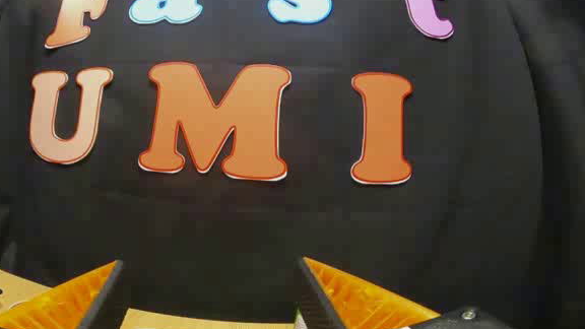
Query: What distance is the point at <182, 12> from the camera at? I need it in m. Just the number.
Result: 0.794
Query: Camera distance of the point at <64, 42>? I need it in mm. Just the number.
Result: 788
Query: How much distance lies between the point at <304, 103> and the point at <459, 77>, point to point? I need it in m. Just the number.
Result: 0.446
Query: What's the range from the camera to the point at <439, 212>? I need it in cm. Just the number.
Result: 77.1
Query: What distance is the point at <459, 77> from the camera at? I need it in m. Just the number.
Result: 0.800
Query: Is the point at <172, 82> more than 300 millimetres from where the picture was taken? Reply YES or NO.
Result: YES
